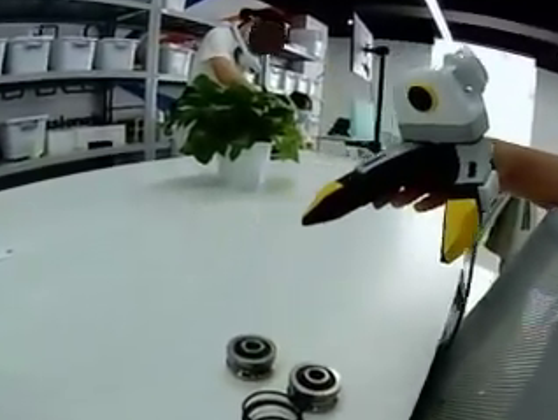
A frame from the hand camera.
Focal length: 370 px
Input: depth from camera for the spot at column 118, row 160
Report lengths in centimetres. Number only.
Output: 284.0
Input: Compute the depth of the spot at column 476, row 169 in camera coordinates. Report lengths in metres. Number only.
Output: 0.276
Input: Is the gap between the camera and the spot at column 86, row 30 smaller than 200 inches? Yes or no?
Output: yes
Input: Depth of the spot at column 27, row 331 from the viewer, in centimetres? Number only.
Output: 29.6
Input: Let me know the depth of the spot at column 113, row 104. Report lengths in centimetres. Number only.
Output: 282.6
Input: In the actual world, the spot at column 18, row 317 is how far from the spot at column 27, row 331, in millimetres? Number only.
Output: 35
